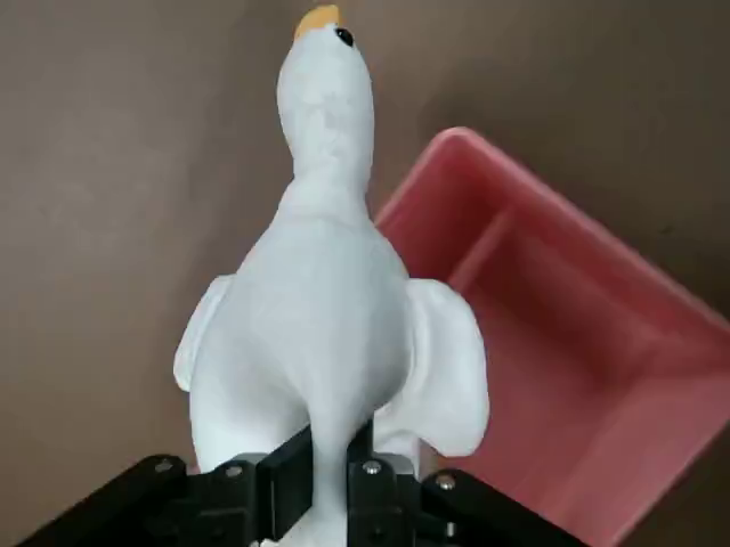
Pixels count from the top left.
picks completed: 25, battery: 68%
Operator: I'd like the distance from the camera to point (x=172, y=286). (Unit: inches)
Robot: approximately 14.8 in
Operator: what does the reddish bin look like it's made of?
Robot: plastic, by the look of it
Operator: distance camera the box at (x=548, y=342)
(Unit: inches)
Robot: approximately 14.2 in
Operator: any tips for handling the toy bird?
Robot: grip gently, avoid over-squeezing
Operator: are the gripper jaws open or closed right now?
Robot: closed on part of an object
Operator: Does the goose at (x=330, y=319) lie beyond 10 in of the camera? Reply YES or NO.
Robot: NO
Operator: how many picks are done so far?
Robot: 25 picks are done so far.
Operator: Please report the distance between the lens and point (x=707, y=252). (Unit: inches)
Robot: approximately 13.7 in
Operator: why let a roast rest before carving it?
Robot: Resting lets the juices settle back into the meat so less runs out when you cut it.
